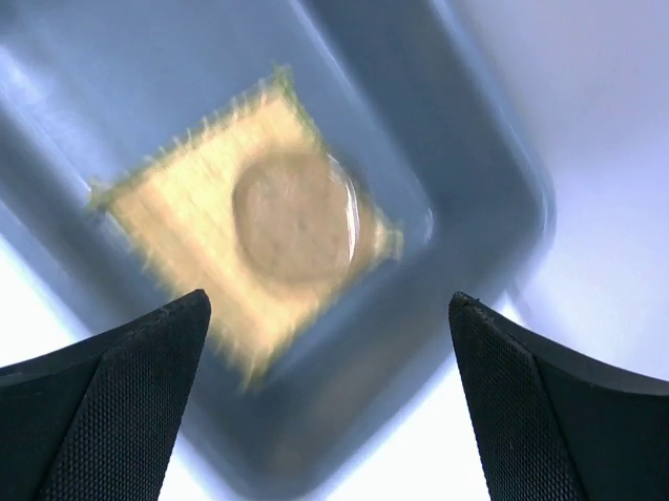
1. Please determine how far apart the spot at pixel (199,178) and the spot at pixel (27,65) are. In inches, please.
about 6.2 inches
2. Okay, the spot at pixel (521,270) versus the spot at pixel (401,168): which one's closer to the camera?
the spot at pixel (521,270)
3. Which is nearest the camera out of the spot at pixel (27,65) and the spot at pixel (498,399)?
the spot at pixel (498,399)
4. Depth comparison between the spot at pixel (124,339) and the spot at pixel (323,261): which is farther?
the spot at pixel (323,261)
